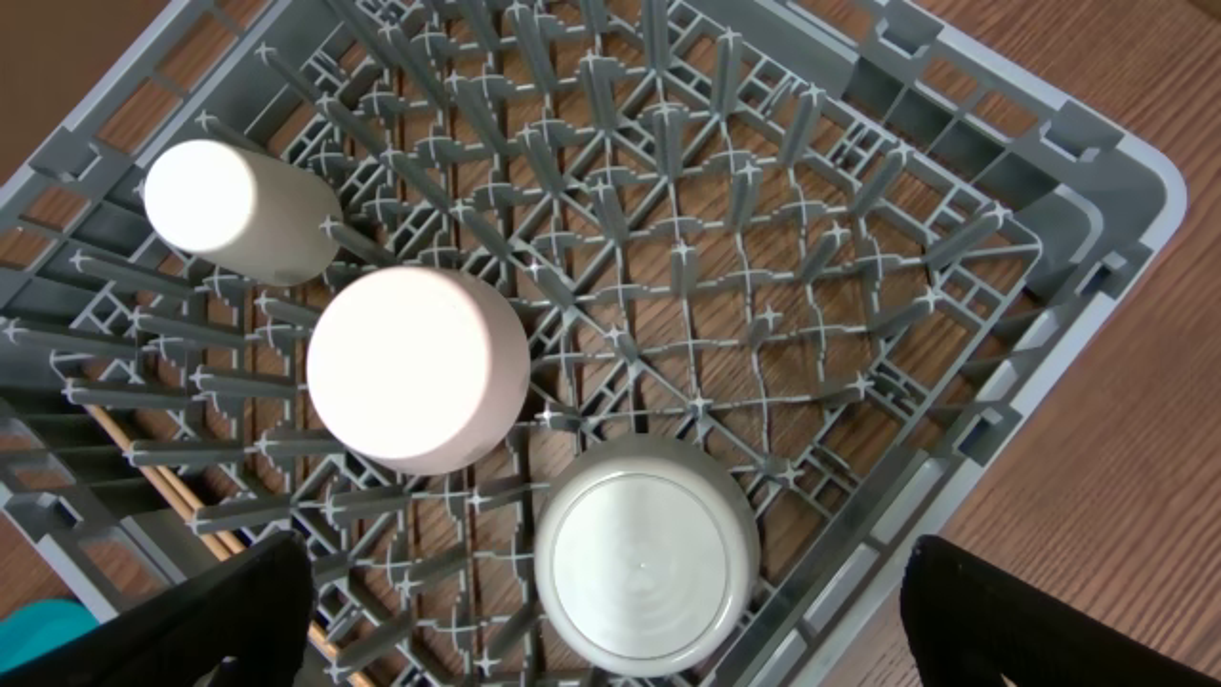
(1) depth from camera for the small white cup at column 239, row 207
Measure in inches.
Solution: Approx. 12.1 in.
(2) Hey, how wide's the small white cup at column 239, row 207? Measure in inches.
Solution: Approx. 2.3 in.
